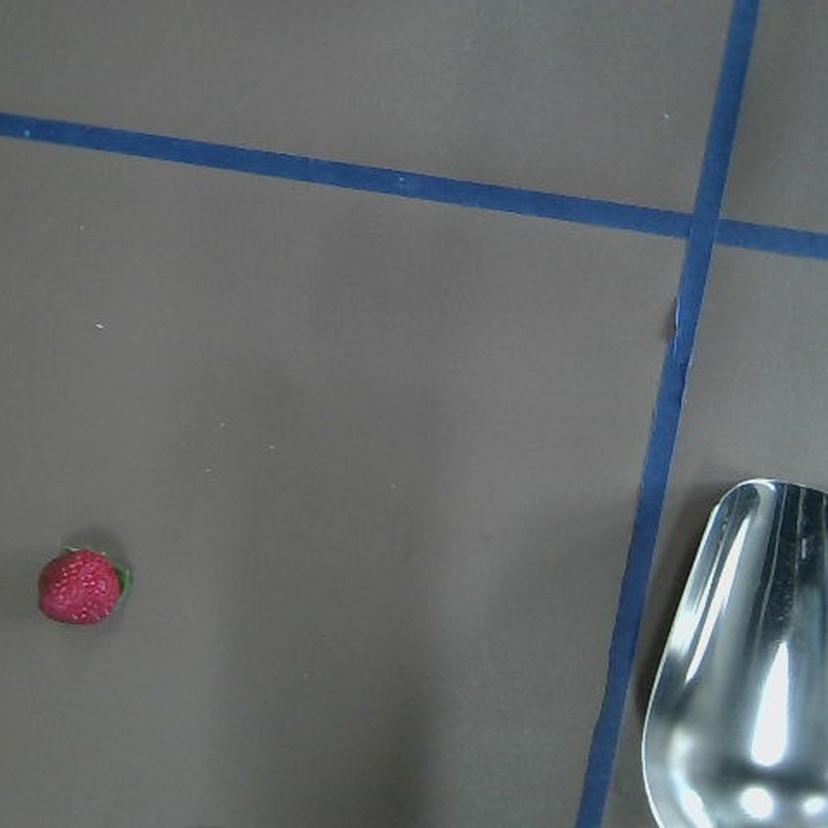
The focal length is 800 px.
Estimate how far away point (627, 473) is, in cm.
32.0
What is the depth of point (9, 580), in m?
0.347
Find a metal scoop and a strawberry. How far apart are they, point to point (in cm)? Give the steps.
Metal scoop: at (782, 720), depth: about 30.0 cm
Strawberry: at (83, 585), depth: about 31.8 cm
Gap across the image: about 27.4 cm
Depth gap = 31.8 - 30.0 = 1.8 cm
Straight-line distance = sqrt(gap across the image^2 + depth gap^2) = sqrt(27.4^2 + 1.8^2) = 27.5 cm
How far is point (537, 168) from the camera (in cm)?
31.9
